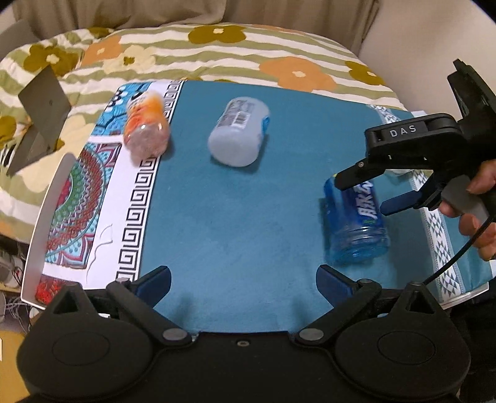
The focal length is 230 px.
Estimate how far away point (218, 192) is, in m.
0.268
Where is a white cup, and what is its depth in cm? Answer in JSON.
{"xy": [237, 132], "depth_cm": 23.7}
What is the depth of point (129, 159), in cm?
27.6
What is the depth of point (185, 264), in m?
0.228
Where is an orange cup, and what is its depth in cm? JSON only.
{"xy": [147, 124], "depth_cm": 23.4}
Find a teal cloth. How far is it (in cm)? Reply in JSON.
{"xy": [236, 217], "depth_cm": 25.7}
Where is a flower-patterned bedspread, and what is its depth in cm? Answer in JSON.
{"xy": [217, 53], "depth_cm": 75.3}
